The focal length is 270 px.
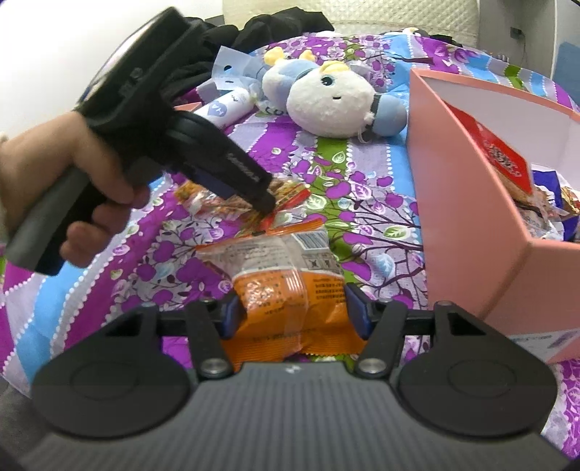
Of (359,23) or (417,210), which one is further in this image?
(359,23)

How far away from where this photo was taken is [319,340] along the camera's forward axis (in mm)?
130

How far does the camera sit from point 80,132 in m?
0.106

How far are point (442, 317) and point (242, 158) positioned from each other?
146 mm

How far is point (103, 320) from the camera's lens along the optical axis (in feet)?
0.586

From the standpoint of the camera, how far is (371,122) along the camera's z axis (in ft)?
1.128

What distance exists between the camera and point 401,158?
1.094 feet

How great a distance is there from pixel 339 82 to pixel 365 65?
0.690 feet

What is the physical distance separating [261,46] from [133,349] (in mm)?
774

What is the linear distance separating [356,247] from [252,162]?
105 mm

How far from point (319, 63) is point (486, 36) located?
1.774m

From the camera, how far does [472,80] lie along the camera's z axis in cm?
27.9

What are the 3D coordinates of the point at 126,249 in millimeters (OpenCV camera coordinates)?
(-181, 27, 249)

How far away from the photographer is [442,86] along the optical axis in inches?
11.76

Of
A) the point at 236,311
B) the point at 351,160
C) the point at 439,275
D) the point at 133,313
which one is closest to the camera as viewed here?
the point at 133,313

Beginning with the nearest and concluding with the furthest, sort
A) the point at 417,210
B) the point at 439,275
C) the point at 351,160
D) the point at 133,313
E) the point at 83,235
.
the point at 133,313 → the point at 83,235 → the point at 439,275 → the point at 417,210 → the point at 351,160

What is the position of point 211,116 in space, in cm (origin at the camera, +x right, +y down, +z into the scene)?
(-14.3, -18.7, 42.2)

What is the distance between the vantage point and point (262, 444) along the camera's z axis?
3.4cm

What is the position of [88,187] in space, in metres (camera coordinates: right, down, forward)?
(-0.122, -0.022, 0.124)

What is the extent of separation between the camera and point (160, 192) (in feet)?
1.099

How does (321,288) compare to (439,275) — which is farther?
(439,275)

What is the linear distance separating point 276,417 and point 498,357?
0.056 meters

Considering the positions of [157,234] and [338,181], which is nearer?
[157,234]
